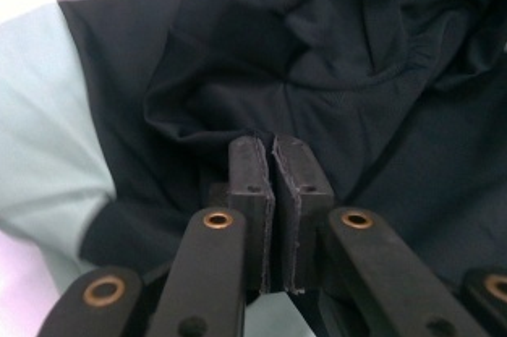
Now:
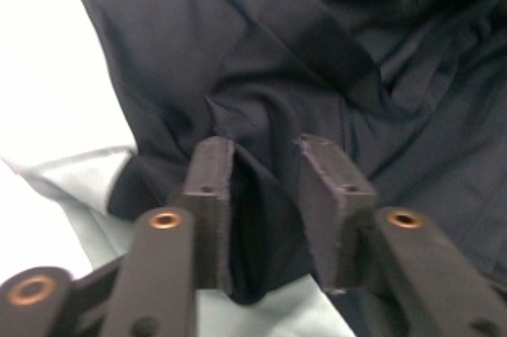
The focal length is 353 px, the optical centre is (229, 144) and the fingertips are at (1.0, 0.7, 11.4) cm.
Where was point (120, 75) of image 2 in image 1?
[101, 100]
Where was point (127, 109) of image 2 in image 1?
[105, 144]
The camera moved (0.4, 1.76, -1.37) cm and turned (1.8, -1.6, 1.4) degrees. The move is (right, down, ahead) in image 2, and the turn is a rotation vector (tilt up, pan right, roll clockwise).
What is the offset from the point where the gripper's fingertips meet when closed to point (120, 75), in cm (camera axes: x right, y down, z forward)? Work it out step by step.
In image 1: (101, 100)
Lens distortion: small
Corrected for the turn = (101, 100) rotated by (-1.8, 1.6, -1.4) degrees = (112, 115)
Shift in y = 115 - 75 = 40 px
Pixels from centre = 115 - 144 = -29 px
Depth = (focal length * move down - pixels from centre * move ahead) / shift = (353 * 1.76 - (-29) * (-1.37)) / 40 = (621.28 - 39.73) / 40 = 581.55 / 40 = 14.5 cm
Right of the camera = (x - centre x) * depth / focal length = (120 - 229) * 14.5 / 353 = -4.5 cm
Down from the camera = (y - centre y) * depth / focal length = (75 - 144) * 14.5 / 353 = -2.8 cm
Offset = (right, down, depth) - fingertips = (-4.5, -2.8, 14.5) - (1.0, 0.7, 11.4) = (-5.5, -3.5, 3.1) cm
Between the fingers? no
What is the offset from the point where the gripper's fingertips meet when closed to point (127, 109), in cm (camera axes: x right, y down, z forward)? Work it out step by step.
In image 1: (105, 144)
Lens distortion: small
Corrected for the turn = (105, 144) rotated by (-1.8, 1.6, -1.4) degrees = (116, 158)
Shift in y = 158 - 109 = 49 px
Pixels from centre = 158 - 144 = 14 px
Depth = (focal length * move down - pixels from centre * move ahead) / shift = (353 * 1.76 - 14 * (-1.37)) / 49 = (621.28 - (-19.18)) / 49 = 640.46 / 49 = 13.1 cm
Right of the camera = (x - centre x) * depth / focal length = (127 - 229) * 13.1 / 353 = -3.8 cm
Down from the camera = (y - centre y) * depth / focal length = (109 - 144) * 13.1 / 353 = -1.3 cm
Offset = (right, down, depth) - fingertips = (-3.8, -1.3, 13.1) - (1.0, 0.7, 11.4) = (-4.8, -2.0, 1.7) cm
Between the fingers? no
